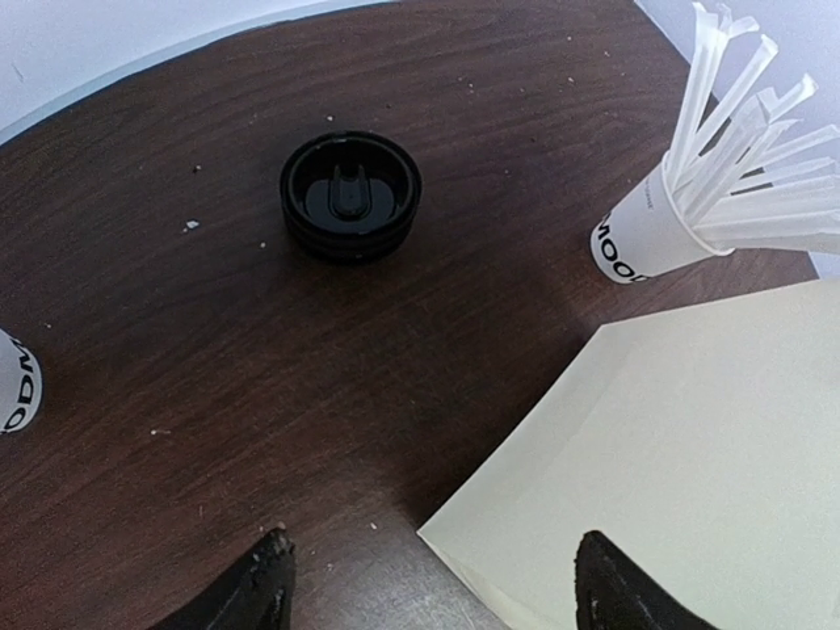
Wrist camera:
Across and up/down, how far is the black lid from where the TCP is pointing?

left: 5.7 centimeters / up: 5.8 centimeters

remaining fingertip advance to the black lid?

23.2 centimeters

